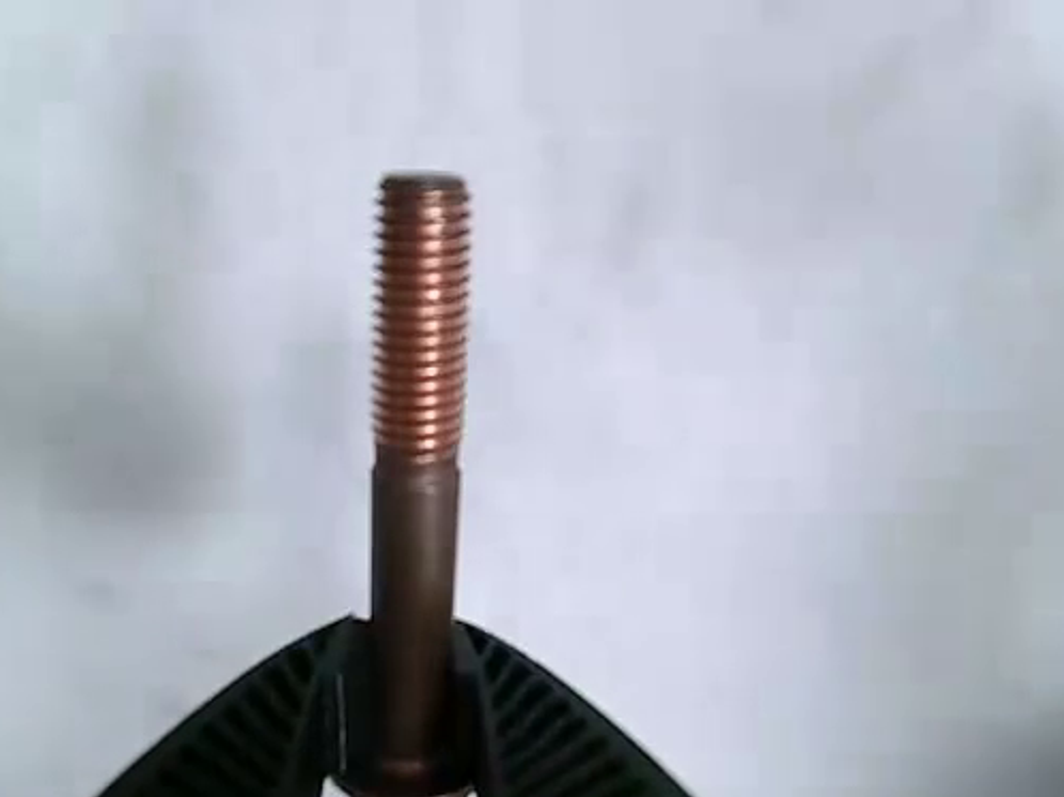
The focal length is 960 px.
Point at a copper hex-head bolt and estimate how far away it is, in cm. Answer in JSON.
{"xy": [424, 208], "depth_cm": 10.1}
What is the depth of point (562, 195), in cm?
14.3
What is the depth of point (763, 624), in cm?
18.9
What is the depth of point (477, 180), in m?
0.142
